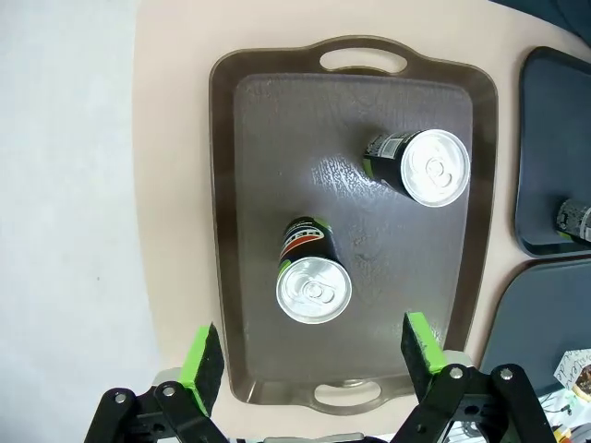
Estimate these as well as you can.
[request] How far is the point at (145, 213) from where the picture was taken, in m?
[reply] It's roughly 0.327 m from the lens.
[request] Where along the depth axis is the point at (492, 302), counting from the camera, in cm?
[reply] That's 37.2 cm.
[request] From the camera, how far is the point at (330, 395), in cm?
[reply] About 38.8 cm.
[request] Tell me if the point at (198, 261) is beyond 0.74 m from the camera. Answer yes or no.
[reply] no
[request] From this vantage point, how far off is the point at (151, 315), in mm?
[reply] 362 mm from the camera.
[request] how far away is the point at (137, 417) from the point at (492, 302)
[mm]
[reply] About 420 mm.
